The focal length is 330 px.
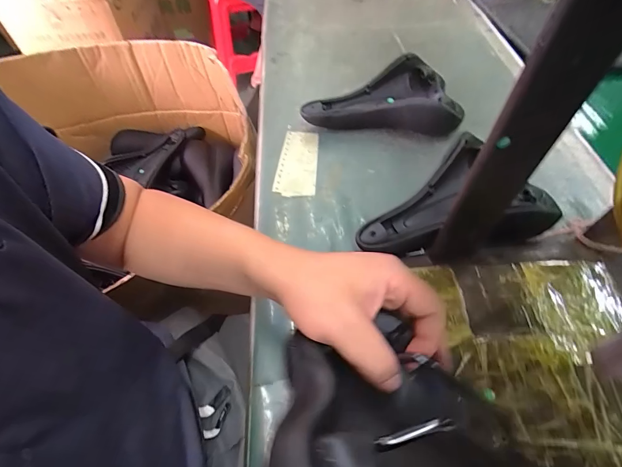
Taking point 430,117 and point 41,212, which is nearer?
point 41,212

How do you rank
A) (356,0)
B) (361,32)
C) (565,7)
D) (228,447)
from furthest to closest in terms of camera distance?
(356,0)
(361,32)
(228,447)
(565,7)

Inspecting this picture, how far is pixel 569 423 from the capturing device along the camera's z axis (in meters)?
0.295

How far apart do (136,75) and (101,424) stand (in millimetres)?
873

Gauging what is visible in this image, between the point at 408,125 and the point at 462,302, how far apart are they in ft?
1.047

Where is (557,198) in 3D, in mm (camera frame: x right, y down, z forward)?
(353, -51, 478)

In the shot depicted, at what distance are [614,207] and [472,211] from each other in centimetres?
17.6

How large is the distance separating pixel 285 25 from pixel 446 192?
625mm

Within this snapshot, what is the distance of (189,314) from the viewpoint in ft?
1.715

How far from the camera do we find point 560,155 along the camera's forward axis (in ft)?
1.777

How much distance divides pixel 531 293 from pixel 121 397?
1.364ft

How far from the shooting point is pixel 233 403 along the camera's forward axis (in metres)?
0.437

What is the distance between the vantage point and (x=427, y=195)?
43.6 cm

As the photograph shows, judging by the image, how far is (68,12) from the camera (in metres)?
1.327

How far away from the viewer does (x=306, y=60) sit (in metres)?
0.726

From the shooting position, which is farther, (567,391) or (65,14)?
(65,14)

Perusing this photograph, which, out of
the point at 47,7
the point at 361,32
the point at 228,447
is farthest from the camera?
the point at 47,7

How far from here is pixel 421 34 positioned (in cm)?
84.5

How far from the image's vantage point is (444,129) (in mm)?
546

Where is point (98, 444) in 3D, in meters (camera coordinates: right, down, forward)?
(-0.158, 0.157, 0.249)

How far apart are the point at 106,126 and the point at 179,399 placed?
33.99 inches

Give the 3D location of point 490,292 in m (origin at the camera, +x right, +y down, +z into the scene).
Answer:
(0.196, 0.064, 0.364)

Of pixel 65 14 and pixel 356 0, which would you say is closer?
pixel 356 0
